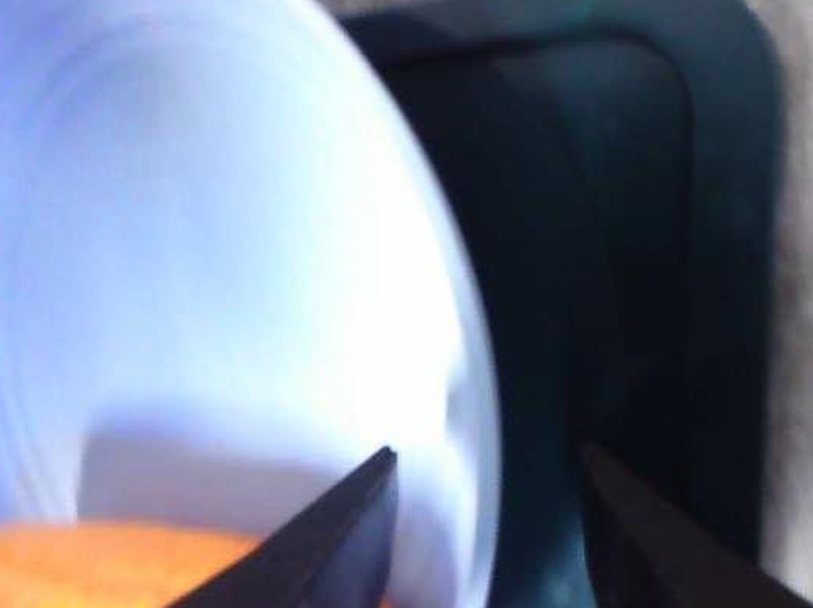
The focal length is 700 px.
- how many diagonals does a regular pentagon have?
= A regular pentagon has five diagonals.
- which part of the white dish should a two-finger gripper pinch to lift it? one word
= Rim
- Need to align with the plate seen at (212,240): what's my horizontal and vertical correction? Use mm. Number only. Count right and down as positive.
= (-60, -29)
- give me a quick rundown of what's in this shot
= It's a blurry close-up of a round white dish next to or over a dark tray-like item with rounded corners. Something bright orange shows at the bottom left, and two dark gripper fingers poke in from the bottom. A pale beige-grey surface is visible along the right edge.
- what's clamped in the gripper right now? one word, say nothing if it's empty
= Nothing
